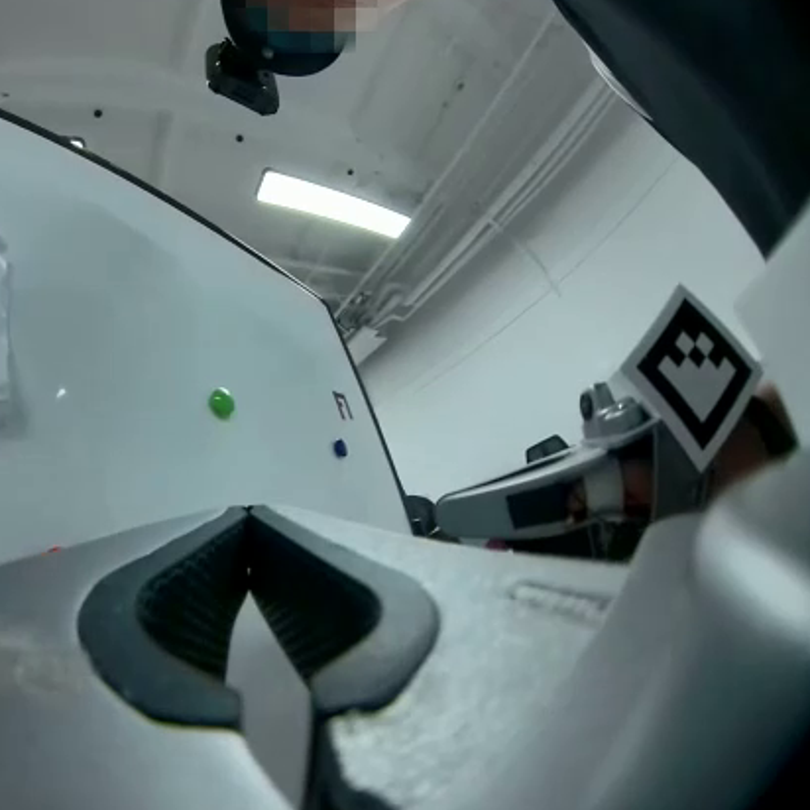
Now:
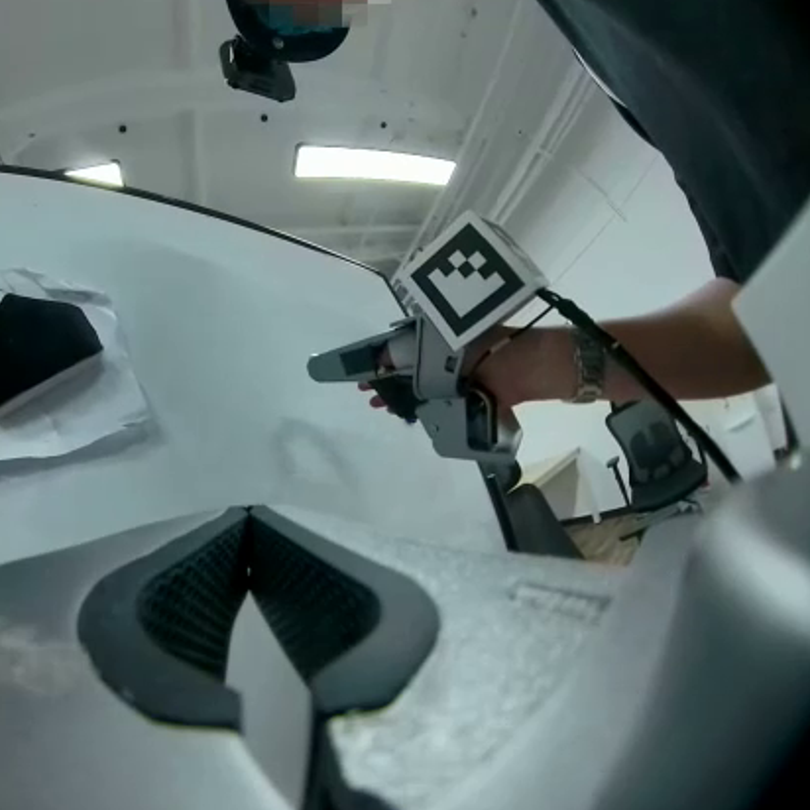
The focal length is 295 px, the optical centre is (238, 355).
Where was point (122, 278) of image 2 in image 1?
[32, 229]
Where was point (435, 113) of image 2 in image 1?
[400, 170]
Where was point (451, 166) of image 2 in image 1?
[405, 221]
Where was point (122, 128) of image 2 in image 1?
[98, 113]
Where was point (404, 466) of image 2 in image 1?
[327, 503]
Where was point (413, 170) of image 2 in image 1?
[370, 217]
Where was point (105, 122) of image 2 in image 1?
[82, 103]
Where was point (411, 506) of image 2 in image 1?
hidden
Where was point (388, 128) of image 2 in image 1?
[354, 176]
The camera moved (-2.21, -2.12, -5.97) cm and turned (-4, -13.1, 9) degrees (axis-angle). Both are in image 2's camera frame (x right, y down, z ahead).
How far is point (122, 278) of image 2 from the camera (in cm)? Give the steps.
In image 1: (32, 229)
Lens distortion: too large to triangulate
Estimated depth ≈ 33.9 cm
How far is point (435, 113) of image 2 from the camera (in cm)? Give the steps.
In image 1: (400, 170)
Lens distortion: too large to triangulate
Estimated depth ≈ 193.3 cm
